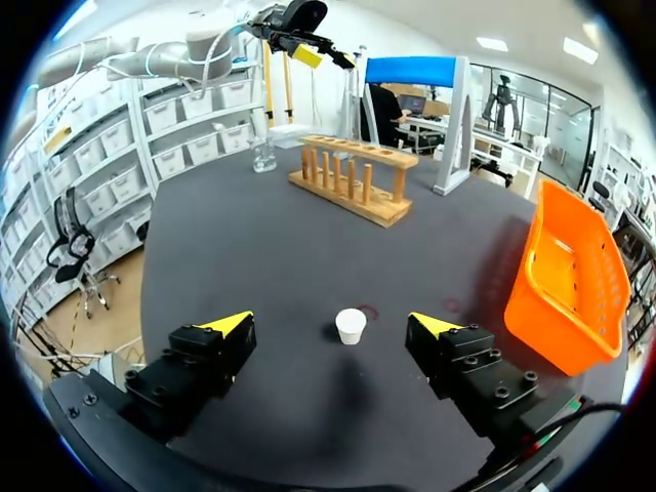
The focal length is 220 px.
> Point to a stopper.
(351, 326)
